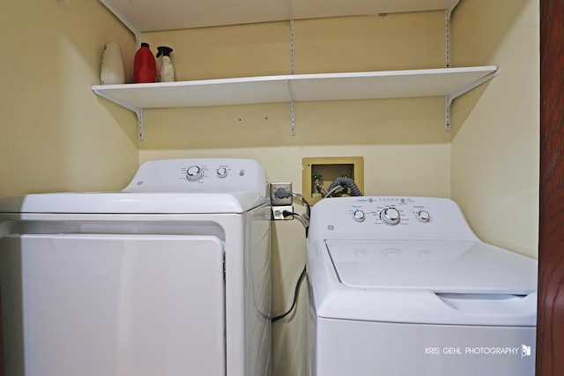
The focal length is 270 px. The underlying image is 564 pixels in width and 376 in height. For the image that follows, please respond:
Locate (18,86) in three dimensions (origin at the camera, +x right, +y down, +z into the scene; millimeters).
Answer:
(-862, -332, 885)

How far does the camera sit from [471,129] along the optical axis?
3.90 feet

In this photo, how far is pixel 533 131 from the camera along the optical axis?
82cm

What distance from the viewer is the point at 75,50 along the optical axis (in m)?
1.10

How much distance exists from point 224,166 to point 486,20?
4.09 feet

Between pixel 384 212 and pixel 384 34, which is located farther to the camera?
pixel 384 34

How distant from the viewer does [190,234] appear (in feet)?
2.37

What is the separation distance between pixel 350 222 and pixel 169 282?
0.72m

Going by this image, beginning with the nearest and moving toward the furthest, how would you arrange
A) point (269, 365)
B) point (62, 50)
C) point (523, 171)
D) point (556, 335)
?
point (556, 335)
point (523, 171)
point (62, 50)
point (269, 365)

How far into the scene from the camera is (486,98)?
1.08 metres

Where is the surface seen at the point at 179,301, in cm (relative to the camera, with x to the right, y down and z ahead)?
(-26, 29, 69)

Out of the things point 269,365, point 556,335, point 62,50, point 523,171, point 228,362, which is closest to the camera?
point 556,335

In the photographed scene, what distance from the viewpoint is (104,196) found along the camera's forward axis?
0.71m

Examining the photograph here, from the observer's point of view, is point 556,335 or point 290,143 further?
point 290,143

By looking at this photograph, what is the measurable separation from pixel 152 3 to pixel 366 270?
148cm

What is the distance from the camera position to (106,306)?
0.70 m

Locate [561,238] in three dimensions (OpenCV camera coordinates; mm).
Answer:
(456, 82, 440)

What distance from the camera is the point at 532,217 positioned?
83 cm

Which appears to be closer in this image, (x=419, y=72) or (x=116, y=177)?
(x=419, y=72)

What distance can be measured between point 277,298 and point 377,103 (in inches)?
45.7

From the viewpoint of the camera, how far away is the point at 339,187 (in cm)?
138

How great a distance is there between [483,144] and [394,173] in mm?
396

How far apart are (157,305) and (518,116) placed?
124 centimetres
